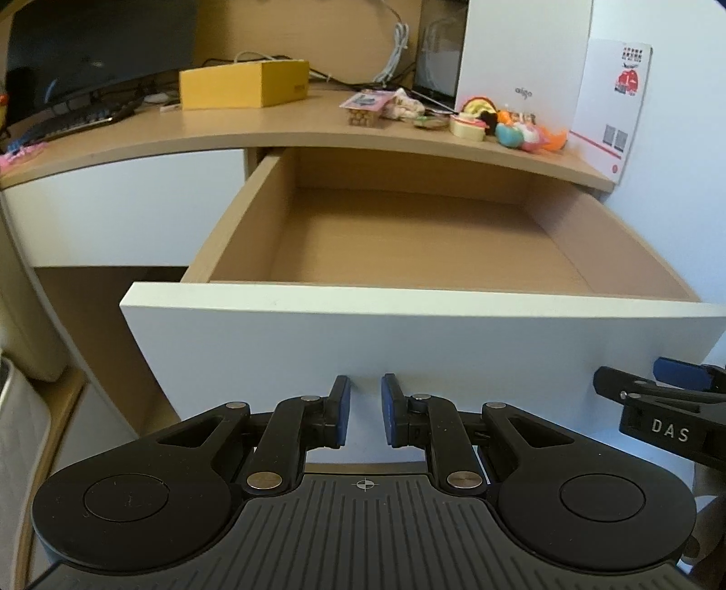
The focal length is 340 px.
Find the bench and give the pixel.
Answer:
(282, 123)

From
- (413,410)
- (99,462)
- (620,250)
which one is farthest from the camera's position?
(620,250)

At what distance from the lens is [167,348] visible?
12.9 cm

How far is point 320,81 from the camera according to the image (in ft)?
2.353

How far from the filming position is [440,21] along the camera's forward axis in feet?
1.461

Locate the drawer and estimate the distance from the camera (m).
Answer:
(409, 237), 0.397 m

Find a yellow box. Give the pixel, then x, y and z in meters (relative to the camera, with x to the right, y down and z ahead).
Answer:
(246, 85), at (-0.190, -0.334, 0.424)

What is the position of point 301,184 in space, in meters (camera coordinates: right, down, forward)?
(-0.099, -0.171, 0.475)

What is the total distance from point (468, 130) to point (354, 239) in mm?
191

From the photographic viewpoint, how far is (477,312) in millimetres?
126

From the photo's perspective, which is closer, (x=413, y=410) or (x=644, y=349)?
(x=413, y=410)

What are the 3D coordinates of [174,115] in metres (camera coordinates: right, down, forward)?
(-0.329, -0.314, 0.442)

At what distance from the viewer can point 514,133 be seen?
347 millimetres

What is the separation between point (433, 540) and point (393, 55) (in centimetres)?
88.3

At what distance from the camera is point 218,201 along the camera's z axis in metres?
0.350

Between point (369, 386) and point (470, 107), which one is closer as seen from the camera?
point (369, 386)

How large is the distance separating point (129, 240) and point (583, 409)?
1.684 feet

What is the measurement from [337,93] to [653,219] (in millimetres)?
653

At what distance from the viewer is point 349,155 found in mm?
449

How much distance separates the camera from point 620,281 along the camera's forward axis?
31.2 cm

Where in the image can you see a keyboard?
(78,119)
